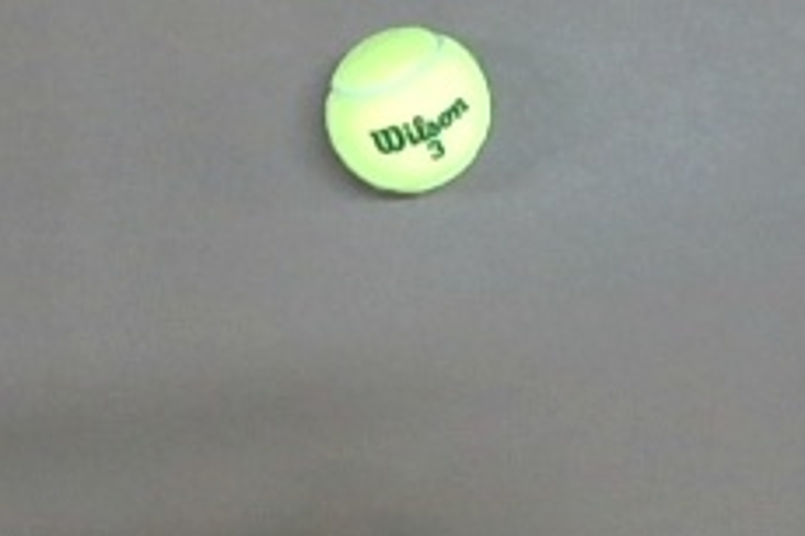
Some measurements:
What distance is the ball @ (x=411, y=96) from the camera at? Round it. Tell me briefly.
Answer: The depth is 53 cm.
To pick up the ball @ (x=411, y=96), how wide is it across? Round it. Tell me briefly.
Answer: roughly 6 cm
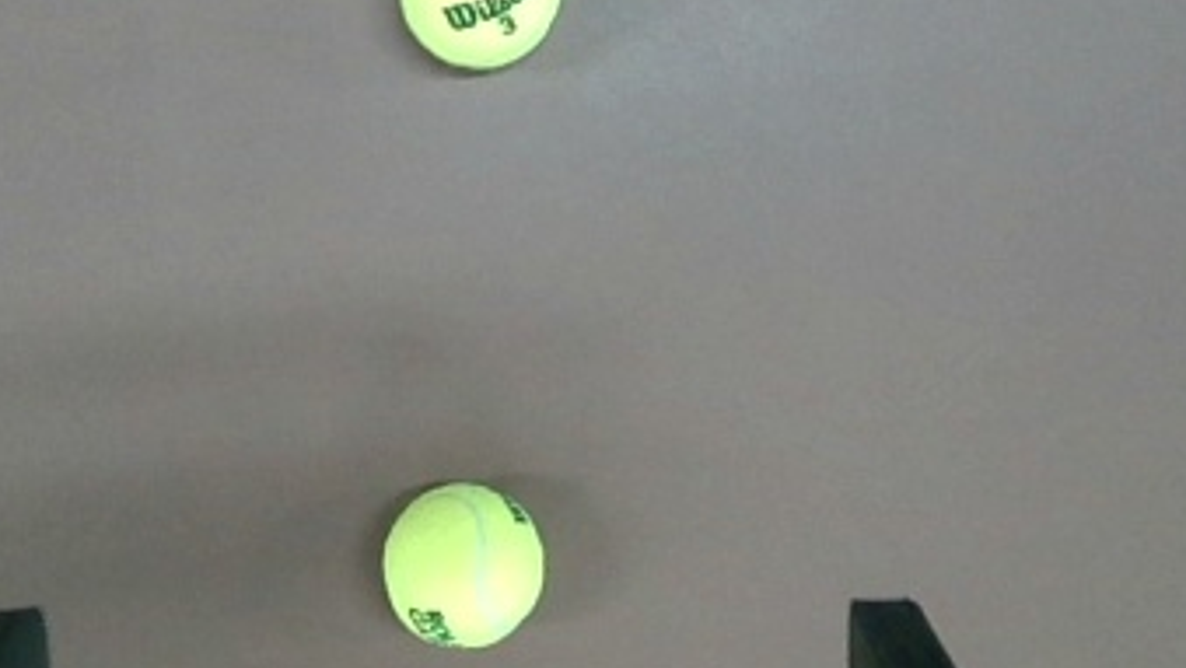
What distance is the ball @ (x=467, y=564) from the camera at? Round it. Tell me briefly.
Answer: The depth is 55 cm.
